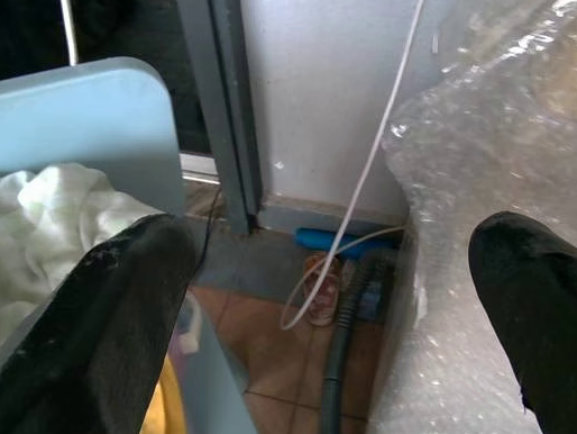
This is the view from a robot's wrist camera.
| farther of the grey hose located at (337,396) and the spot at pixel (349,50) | The grey hose located at (337,396). |
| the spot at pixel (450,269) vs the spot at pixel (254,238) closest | The spot at pixel (450,269). |
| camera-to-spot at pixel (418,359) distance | 10.5 inches. |
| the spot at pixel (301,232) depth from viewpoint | 38.0 inches. |
